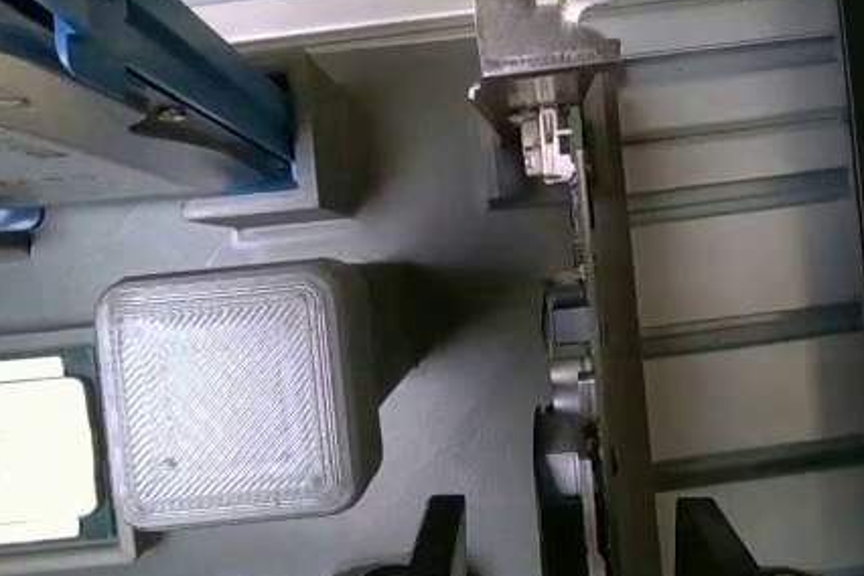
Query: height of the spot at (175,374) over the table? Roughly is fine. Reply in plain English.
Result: Its height is 15 cm.
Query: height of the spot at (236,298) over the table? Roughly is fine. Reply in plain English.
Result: Its height is 15 cm.
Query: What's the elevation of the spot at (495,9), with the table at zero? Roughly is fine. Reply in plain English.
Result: Its height is 13 cm.
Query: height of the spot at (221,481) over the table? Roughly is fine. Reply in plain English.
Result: It's 15 cm up.
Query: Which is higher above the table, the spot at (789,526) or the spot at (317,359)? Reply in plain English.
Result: It's the spot at (317,359).
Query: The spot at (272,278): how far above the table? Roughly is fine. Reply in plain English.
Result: It's 15 cm up.
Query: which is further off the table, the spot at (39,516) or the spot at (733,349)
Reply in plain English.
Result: It's the spot at (39,516).
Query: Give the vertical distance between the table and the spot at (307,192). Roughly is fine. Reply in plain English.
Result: Its height is 4 cm.
